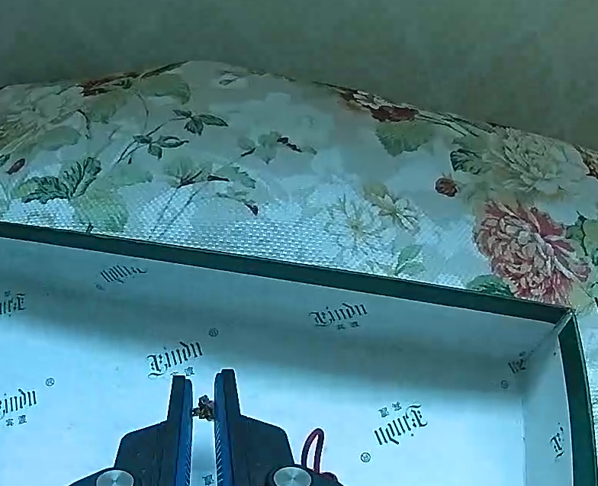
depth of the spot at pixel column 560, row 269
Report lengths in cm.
roughly 21.9 centimetres

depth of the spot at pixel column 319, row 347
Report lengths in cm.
roughly 15.3 centimetres

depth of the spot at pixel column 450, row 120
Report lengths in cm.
roughly 28.8 centimetres

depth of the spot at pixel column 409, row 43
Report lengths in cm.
roughly 33.1 centimetres

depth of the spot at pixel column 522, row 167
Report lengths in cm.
roughly 27.0 centimetres

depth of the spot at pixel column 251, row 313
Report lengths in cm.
roughly 14.9 centimetres

